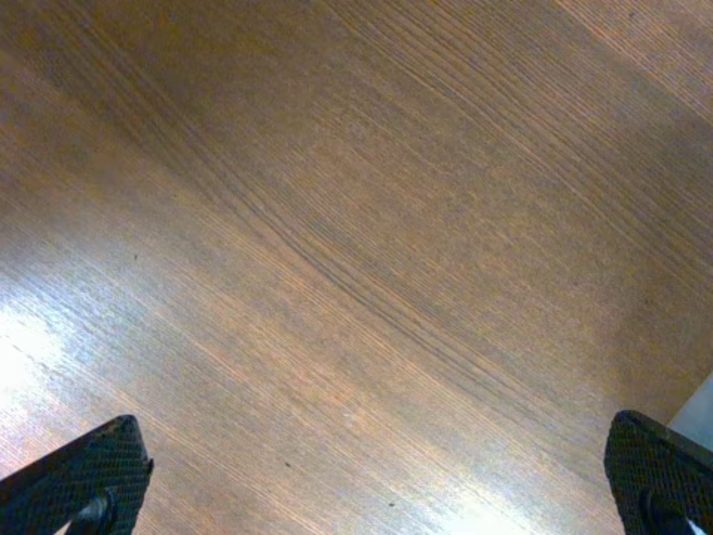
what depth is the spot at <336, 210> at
14.7 in.

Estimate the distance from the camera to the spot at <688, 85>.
13.5 in from the camera.

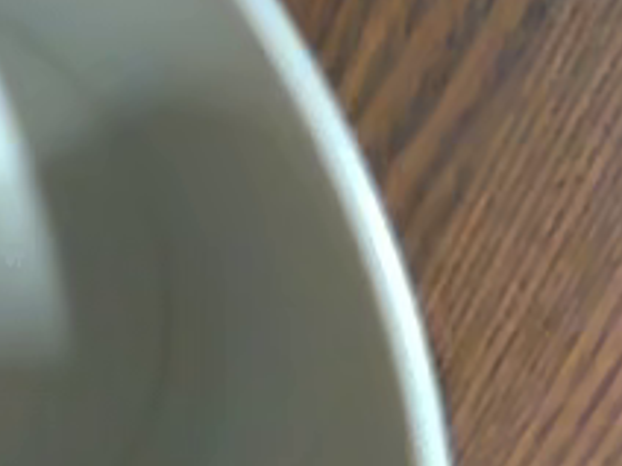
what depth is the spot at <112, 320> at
5.4 in.

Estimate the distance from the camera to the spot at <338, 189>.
5.0 in from the camera.

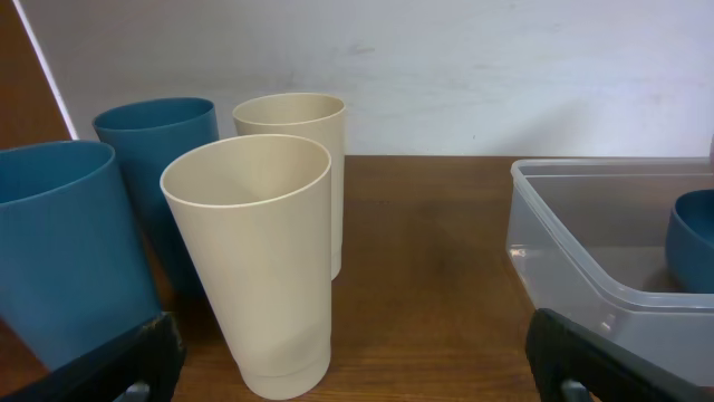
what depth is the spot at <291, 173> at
9.4 in.

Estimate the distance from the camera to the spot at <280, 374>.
9.3 in from the camera.

